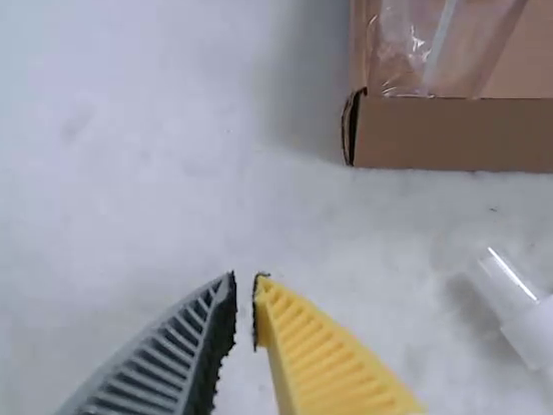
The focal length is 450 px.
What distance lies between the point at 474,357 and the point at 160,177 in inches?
5.72

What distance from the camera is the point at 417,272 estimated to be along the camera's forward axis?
0.572 ft

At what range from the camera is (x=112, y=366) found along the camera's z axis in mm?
94

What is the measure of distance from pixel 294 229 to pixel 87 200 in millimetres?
94

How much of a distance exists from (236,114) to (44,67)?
11.2 cm

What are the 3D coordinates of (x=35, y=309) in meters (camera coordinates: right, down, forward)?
(-0.099, 0.042, 0.184)

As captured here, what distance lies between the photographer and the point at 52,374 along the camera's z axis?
0.566ft

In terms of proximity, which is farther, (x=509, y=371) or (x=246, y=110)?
(x=246, y=110)

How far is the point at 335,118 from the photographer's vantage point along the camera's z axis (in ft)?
0.675

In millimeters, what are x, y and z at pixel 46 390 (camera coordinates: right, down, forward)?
(-87, 70, 170)

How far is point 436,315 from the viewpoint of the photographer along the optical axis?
0.549ft

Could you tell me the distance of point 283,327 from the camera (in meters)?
0.112

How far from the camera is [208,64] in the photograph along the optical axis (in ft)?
0.746

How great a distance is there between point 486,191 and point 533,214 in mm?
19

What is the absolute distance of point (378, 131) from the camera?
16.8cm

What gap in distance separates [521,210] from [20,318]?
0.206 meters

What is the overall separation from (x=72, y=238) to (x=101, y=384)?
122 mm

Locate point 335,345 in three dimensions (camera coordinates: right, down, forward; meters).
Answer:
(0.014, 0.032, 0.104)

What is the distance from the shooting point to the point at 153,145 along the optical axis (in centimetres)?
21.1

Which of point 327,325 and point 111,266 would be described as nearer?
point 327,325

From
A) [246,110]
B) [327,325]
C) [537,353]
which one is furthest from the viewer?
[246,110]

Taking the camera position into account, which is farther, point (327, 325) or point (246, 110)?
point (246, 110)

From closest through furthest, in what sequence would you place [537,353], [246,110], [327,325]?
[327,325]
[537,353]
[246,110]
